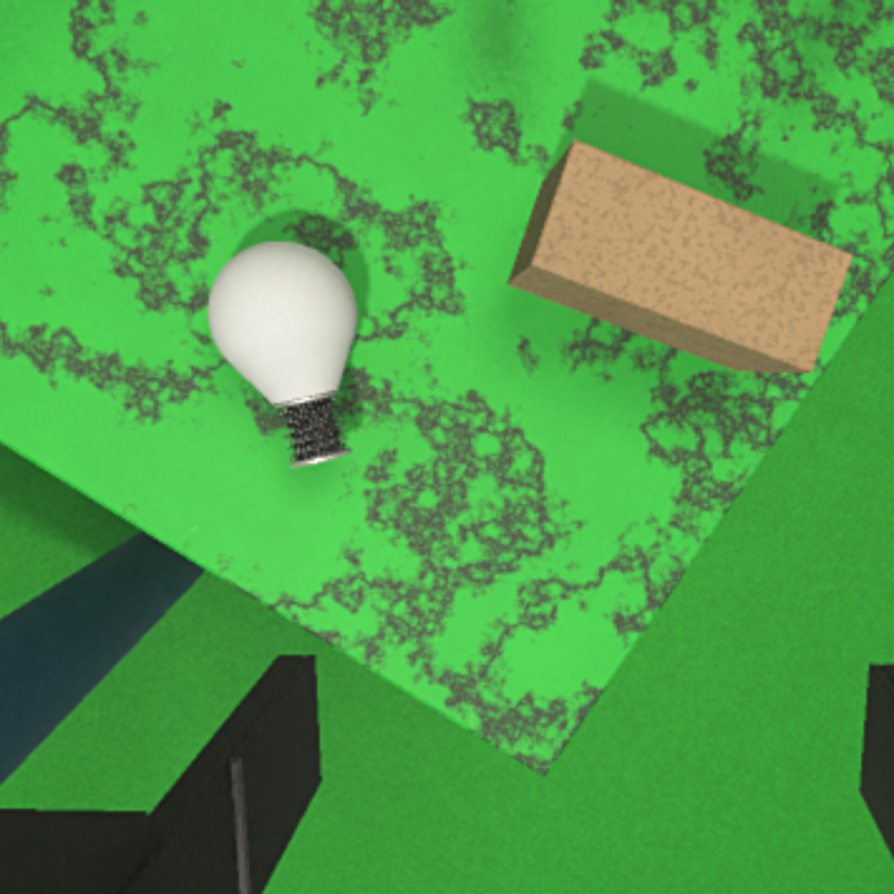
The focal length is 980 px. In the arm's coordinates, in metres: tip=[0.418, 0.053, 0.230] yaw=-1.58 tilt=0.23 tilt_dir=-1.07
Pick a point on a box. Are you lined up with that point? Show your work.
Box: pixel (678, 265)
Where the gripper would land: (457, 478)
Error right in the picture ≈ 0.076 m
Error up in the picture ≈ 0.086 m
Picture right, in the arm's axes = (cos(yaw), sin(yaw)) = (cos(-1.58), sin(-1.58)) = (-0.009, -1.000)
Picture up, in the arm's axes = (-sin(yaw), cos(yaw)) = (1.000, -0.009)
Move = error right · picture right + error up · picture up = 0.076 · (-0.009, -1.000) + 0.086 · (1.000, -0.009) = (0.085, -0.077) m
Target = tip + move = (0.418, 0.053) + (0.085, -0.077) = (0.503, -0.024) m
Distance to move = √(0.085² + (-0.077)²) = 0.115 m
Lined up (within 0.02 m)? 0.115 ≥ 0.02, so no
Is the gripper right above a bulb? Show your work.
Bulb: pixel (288, 338)
Where the gripper would land: (457, 478)
Error right in the picture ≈ -0.065 m
Error up in the picture ≈ 0.058 m
Picture right, in the arm's axes = (cos(yaw), sin(yaw)) = (cos(-1.58), sin(-1.58)) = (-0.009, -1.000)
Picture up, in the arm's axes = (-sin(yaw), cos(yaw)) = (1.000, -0.009)
Move = error right · picture right + error up · picture up = -0.065 · (-0.009, -1.000) + 0.058 · (1.000, -0.009) = (0.059, 0.064) m
Target = tip + move = (0.418, 0.053) + (0.059, 0.064) = (0.477, 0.117) m
Distance to move = √(0.059² + 0.064²) = 0.087 m
Lined up (within 0.02 m)? 0.087 ≥ 0.02, so no
